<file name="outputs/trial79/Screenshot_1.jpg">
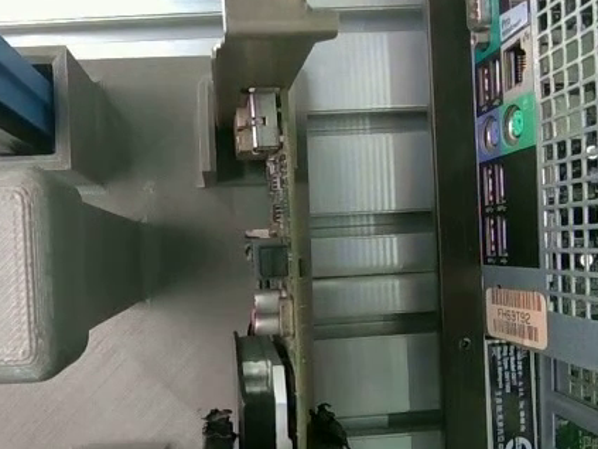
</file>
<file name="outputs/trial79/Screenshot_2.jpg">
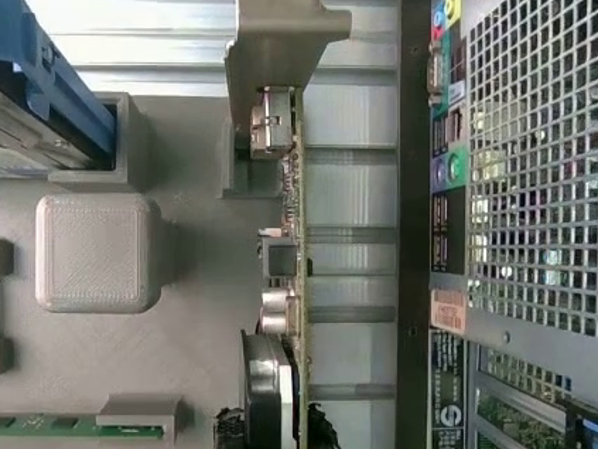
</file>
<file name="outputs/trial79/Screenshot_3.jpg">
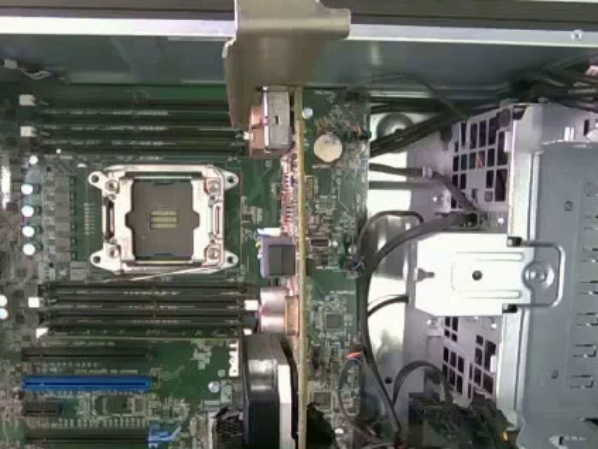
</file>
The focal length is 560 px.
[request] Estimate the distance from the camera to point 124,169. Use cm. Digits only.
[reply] 39.4
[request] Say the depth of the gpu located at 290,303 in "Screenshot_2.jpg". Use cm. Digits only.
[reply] 14.6
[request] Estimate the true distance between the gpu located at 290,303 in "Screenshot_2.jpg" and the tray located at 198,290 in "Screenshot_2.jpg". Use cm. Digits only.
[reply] 13.1
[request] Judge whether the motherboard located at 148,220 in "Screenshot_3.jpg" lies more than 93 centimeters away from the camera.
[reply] no
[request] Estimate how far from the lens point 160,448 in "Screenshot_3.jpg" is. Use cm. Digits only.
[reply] 40.0
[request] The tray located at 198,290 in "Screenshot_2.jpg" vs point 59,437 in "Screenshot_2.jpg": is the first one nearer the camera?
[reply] no
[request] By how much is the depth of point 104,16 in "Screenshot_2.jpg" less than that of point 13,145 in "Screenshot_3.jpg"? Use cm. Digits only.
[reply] 11.0
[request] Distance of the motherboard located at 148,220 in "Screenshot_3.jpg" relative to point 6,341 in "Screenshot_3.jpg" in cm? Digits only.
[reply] 14.0
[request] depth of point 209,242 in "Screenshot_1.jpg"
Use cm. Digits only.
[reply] 20.8
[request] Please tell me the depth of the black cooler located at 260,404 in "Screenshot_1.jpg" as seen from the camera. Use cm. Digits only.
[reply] 13.4
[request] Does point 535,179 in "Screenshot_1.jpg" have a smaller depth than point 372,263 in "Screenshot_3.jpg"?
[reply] yes
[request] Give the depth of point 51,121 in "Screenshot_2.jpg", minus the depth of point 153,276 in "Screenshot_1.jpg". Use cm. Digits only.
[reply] -4.7
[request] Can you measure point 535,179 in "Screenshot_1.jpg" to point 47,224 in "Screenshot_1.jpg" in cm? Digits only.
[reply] 15.0
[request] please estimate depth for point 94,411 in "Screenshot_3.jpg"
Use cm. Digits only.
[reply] 39.5
